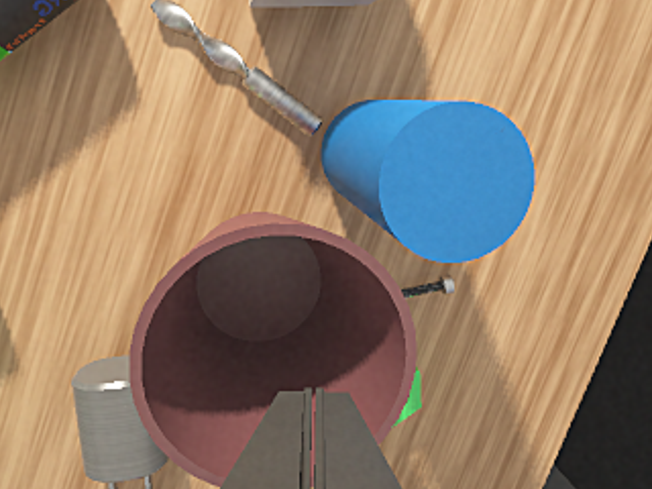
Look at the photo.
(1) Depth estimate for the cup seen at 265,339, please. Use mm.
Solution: 237 millimetres
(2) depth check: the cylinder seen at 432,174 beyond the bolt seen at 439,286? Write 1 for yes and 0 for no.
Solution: 0
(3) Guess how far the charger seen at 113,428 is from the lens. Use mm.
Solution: 212 millimetres
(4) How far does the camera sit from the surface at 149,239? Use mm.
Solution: 224 millimetres
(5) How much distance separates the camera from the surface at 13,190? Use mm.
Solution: 212 millimetres
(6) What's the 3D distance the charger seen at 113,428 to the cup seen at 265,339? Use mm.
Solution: 62 millimetres
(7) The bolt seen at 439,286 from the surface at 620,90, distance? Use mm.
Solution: 105 millimetres
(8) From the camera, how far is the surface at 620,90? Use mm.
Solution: 242 millimetres
